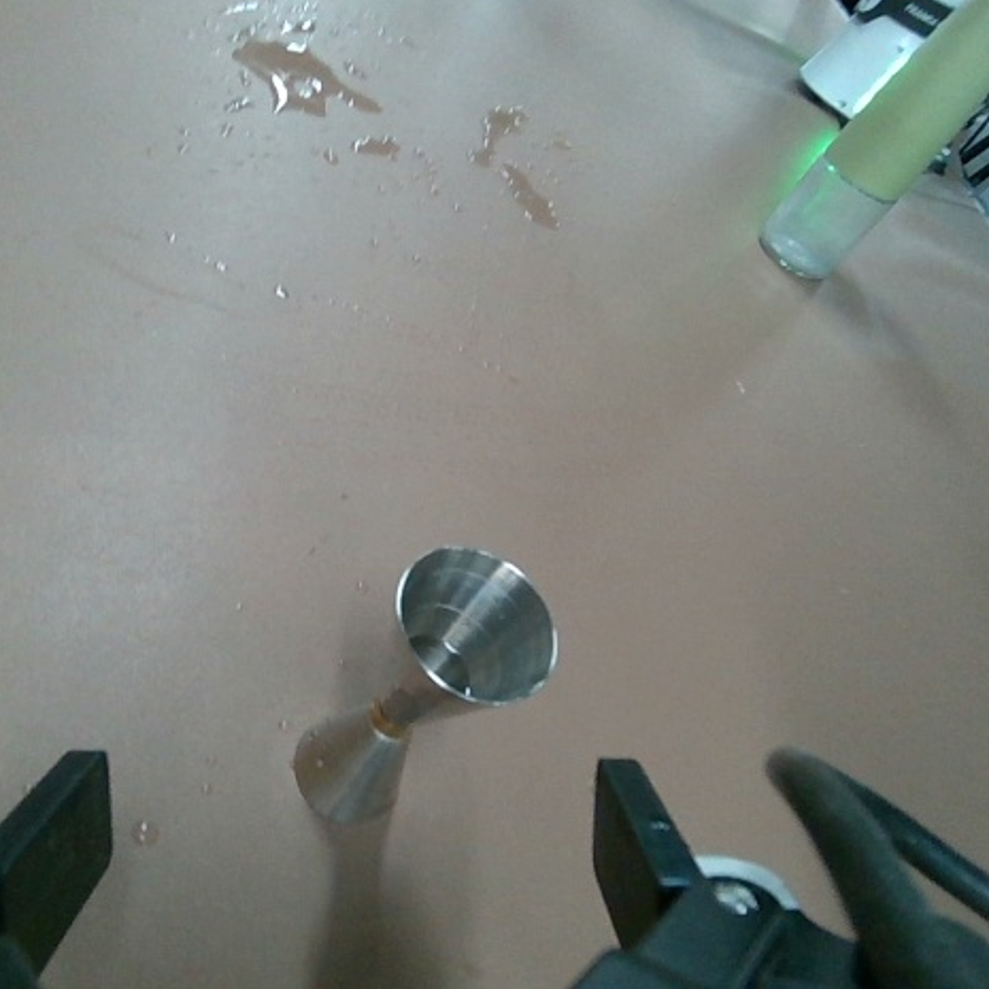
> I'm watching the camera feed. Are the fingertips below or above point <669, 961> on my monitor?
above
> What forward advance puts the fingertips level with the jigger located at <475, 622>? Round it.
3 in
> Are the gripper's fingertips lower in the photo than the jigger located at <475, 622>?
yes
